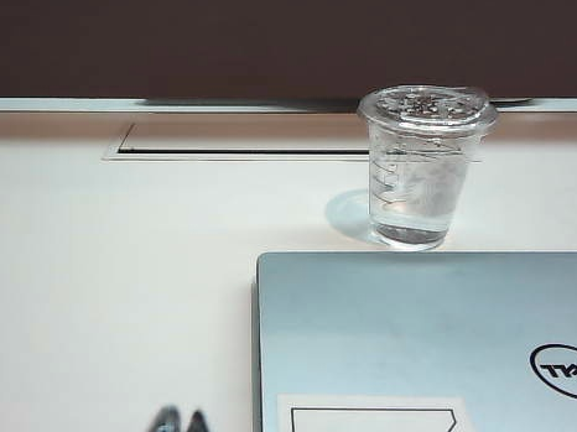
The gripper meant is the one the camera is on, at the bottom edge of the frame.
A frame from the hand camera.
the laptop horizontal side vs hand	Right.
TCP advance needed to reach the tall cup	29.1 centimetres.
the laptop ahead of fingertips along the gripper's pointing direction	18.3 centimetres.
the tall cup left/right of gripper	Right.
